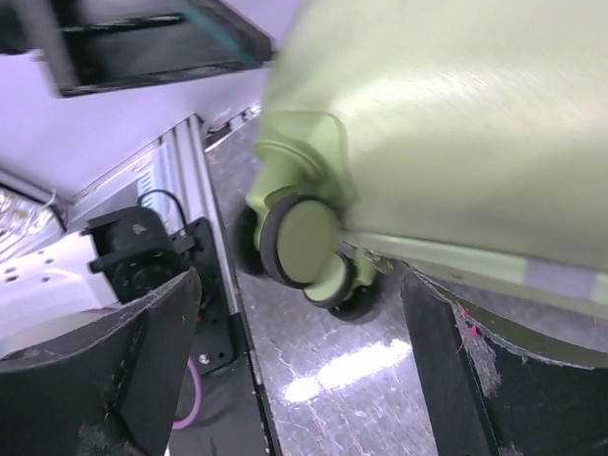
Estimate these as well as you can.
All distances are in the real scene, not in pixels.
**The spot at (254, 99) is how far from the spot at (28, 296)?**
Approx. 42.8 cm

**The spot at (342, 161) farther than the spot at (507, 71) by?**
Approx. 5.0 cm

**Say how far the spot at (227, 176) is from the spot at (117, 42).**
Approx. 38.5 cm

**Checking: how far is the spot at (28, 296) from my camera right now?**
Approx. 31.9 cm

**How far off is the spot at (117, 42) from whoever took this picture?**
Approx. 15.9 cm

